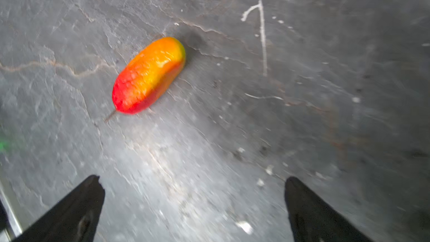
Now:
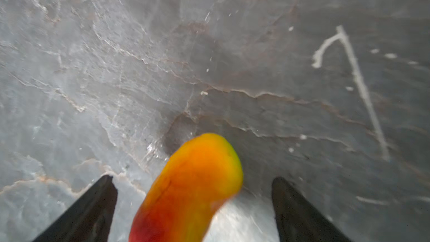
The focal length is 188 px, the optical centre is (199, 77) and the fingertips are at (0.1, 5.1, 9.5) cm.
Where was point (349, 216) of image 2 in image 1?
[239, 103]
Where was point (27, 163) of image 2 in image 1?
[42, 50]
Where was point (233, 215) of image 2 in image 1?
[177, 97]
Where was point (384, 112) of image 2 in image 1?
[270, 51]
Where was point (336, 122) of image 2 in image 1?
[245, 53]
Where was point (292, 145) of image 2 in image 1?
[219, 62]
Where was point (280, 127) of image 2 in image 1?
[215, 51]
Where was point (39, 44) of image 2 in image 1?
out of view
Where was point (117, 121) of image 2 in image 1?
[116, 32]
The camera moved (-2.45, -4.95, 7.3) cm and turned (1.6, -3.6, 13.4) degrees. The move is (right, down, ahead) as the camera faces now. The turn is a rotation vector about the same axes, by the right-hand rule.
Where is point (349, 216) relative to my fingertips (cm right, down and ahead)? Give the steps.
Match in image 1: (239, 103)
Lens distortion: small
Corrected for the turn = (239, 103) rotated by (-1.6, 3.6, -13.4) degrees = (257, 97)
Disparity in y = 97 − 216 = -119 px
Pixels from centre = 97 − 77 = 20 px
Depth = (focal length × move down − pixels from centre × move ahead) ÷ disparity = (188 × (-4.95) − 20 × 7.3) ÷ (-119) = (-930.6 − 146) ÷ (-119) = -1076.6 ÷ (-119) = 9.0 cm
Right of the camera ≈ 7.2 cm
Down from the camera ≈ 6.2 cm
Offset = (right, down, depth) − fingertips = (7.2, 6.2, 9.0) − (0.1, 5.1, 9.5) = (7.1, 1.1, -0.5) cm
Between the fingers? no
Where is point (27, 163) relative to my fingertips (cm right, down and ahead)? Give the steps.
Match in image 1: (42, 50)
Lens distortion: small, but non-square pixels can throw off triangulation
Depth ≈ 16.2 cm
Right of the camera ≈ -14.8 cm
Down from the camera ≈ 6.9 cm
Offset = (right, down, depth) − fingertips = (-14.8, 6.9, 16.2) − (0.1, 5.1, 9.5) = (-14.9, 1.8, 6.7) cm
Between the fingers? no
